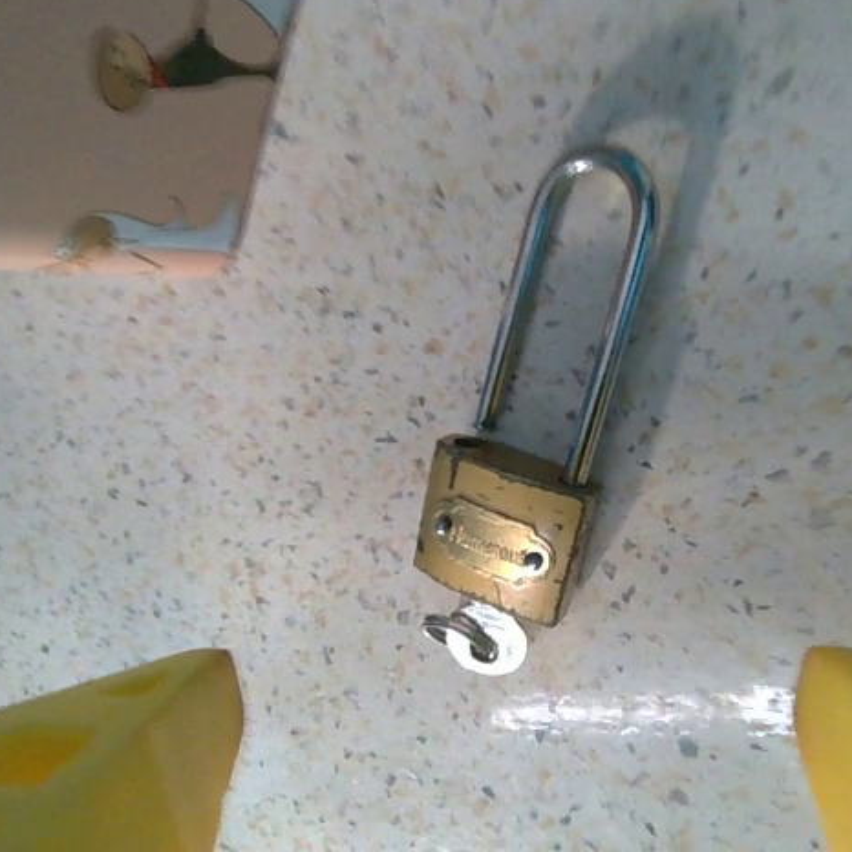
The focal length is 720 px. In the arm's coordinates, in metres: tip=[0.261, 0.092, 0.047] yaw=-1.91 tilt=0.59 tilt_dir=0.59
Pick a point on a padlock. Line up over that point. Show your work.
Padlock: at (505, 543)
Going straight down, the gripper lands at: (620, 590)
Offset right in the picture ≈ -0.016 m
Offset up in the picture ≈ 0.010 m
Picture right, in the arm's axes = (cos(yaw), sin(yaw)) = (cos(-1.91), sin(-1.91)) = (-0.333, -0.943)
Picture up, in the arm's axes = (-sin(yaw), cos(yaw)) = (0.943, -0.333)
Move = offset right · picture right + offset up · picture up = -0.016 · (-0.333, -0.943) + 0.010 · (0.943, -0.333) = (0.015, 0.012) m
New position = tip + move = (0.261, 0.092) + (0.015, 0.012) = (0.276, 0.104) m
Distance to move = √(0.015² + 0.012²) = 0.019 m
Lined up to begin with (within 0.02 m)? 0.019 < 0.02, so yes
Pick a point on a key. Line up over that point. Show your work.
Key: at (474, 639)
Going straight down, the gripper lands at: (620, 590)
Offset right in the picture ≈ -0.025 m
Offset up in the picture ≈ -0.011 m
Picture right, in the arm's axes = (cos(yaw), sin(yaw)) = (cos(-1.91), sin(-1.91)) = (-0.333, -0.943)
Picture up, in the arm's axes = (-sin(yaw), cos(yaw)) = (0.943, -0.333)
Move = offset right · picture right + offset up · picture up = -0.025 · (-0.333, -0.943) + (-0.011) · (0.943, -0.333) = (-0.002, 0.027) m
New position = tip + move = (0.261, 0.092) + (-0.002, 0.027) = (0.259, 0.119) m
Distance to move = √((-0.002)² + 0.027²) = 0.027 m
Lined up to begin with (within 0.02 m)? 0.027 ≥ 0.02, so no
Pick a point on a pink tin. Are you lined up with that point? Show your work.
Pink tin: at (83, 103)
Going straight down, the gripper lands at: (620, 590)
Offset right in the picture ≈ -0.078 m
Offset up in the picture ≈ 0.084 m
Picture right, in the arm's axes = (cos(yaw), sin(yaw)) = (cos(-1.91), sin(-1.91)) = (-0.333, -0.943)
Picture up, in the arm's axes = (-sin(yaw), cos(yaw)) = (0.943, -0.333)
Move = offset right · picture right + offset up · picture up = -0.078 · (-0.333, -0.943) + 0.084 · (0.943, -0.333) = (0.105, 0.046) m
New position = tip + move = (0.261, 0.092) + (0.105, 0.046) = (0.366, 0.138) m
Distance to move = √(0.105² + 0.046²) = 0.115 m
Lined up (within 0.02 m)? 0.115 ≥ 0.02, so no
